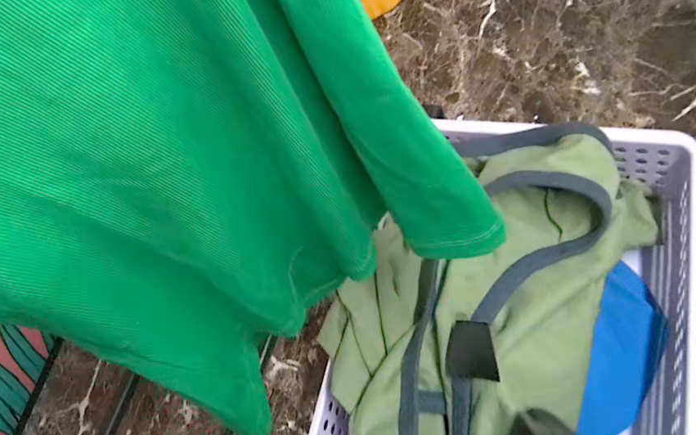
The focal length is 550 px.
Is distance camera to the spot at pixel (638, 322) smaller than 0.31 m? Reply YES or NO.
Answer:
NO.
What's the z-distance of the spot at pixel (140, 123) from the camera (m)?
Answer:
Its depth is about 0.245 m.
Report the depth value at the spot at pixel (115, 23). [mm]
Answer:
217 mm from the camera.
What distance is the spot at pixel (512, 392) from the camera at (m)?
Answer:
Maybe 0.455 m.
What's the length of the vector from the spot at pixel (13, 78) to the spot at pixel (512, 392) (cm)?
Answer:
Somewhere around 39.2 cm.
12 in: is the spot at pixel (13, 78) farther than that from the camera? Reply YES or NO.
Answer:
NO.
